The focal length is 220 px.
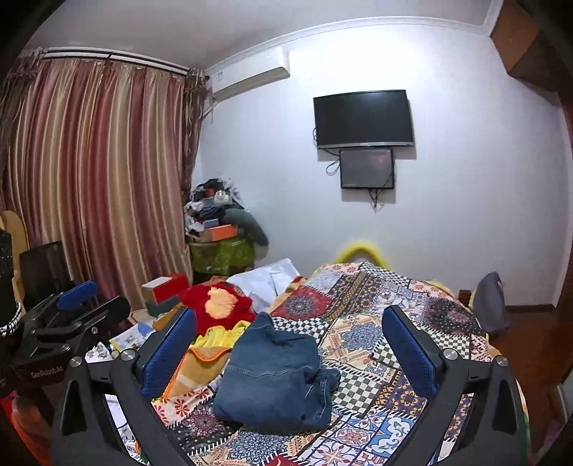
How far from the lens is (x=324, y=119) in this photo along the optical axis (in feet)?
4.915

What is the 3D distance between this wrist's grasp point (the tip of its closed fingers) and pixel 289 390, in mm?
317

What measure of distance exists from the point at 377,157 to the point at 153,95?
2077 millimetres

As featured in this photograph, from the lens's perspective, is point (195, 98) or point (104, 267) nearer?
point (104, 267)

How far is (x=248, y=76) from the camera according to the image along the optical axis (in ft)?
5.265

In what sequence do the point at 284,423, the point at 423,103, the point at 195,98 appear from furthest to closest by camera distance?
the point at 195,98 → the point at 423,103 → the point at 284,423

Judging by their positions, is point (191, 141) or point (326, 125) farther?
point (191, 141)

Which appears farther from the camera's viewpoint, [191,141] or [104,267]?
[191,141]

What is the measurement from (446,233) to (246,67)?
2.247 m

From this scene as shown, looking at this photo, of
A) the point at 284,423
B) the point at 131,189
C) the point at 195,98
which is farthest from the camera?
the point at 195,98

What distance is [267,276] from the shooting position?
1.206 metres

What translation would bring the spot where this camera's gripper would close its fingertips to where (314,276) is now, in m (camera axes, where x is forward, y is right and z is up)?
(0.832, 0.113, -0.122)

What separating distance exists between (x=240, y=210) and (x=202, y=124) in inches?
48.72

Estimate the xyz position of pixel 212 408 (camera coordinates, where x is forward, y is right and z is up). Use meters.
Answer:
(0.382, -0.180, -0.394)

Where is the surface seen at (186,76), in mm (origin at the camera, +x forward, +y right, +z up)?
(1741, -1134, 1824)

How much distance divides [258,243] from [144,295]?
1154mm

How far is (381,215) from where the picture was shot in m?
1.555

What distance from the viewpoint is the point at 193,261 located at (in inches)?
74.68

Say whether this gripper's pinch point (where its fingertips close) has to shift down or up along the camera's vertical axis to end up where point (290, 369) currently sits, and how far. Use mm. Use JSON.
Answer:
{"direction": "down", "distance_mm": 237}

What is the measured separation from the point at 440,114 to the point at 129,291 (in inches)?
108.24

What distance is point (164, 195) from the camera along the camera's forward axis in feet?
5.617

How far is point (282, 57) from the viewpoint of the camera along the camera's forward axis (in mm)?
1439

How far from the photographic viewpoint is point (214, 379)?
1.480 ft

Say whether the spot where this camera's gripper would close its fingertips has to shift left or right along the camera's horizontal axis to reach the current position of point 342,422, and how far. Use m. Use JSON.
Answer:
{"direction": "right", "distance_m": 0.100}

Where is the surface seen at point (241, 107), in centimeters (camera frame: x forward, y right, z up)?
(187.0, -46.6, 132.7)

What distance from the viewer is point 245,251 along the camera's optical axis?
1.971 meters

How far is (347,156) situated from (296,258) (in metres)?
0.987
